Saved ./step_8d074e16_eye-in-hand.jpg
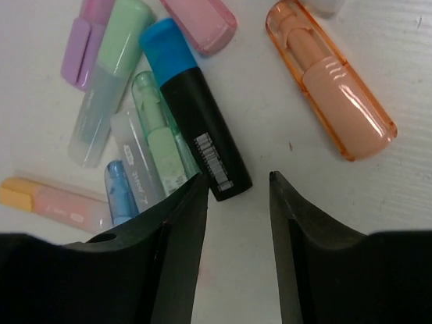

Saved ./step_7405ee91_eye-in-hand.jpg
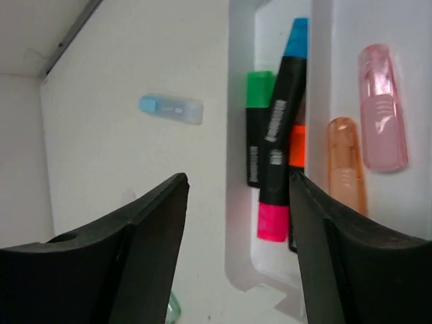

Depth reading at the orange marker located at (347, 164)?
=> In this image, the depth of the orange marker located at (347, 164) is roughly 220 millimeters.
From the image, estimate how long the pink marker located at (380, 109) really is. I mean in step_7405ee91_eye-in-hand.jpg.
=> In real life, the pink marker located at (380, 109) is about 87 millimeters long.
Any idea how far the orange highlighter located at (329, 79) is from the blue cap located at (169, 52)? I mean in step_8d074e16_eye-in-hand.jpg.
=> Going straight from the orange highlighter located at (329, 79) to the blue cap located at (169, 52) covers 87 millimeters.
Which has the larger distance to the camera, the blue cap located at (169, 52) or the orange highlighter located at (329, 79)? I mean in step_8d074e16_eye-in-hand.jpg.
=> Checking the blue cap located at (169, 52) against the orange highlighter located at (329, 79), the farther from the camera turns out to be the blue cap.
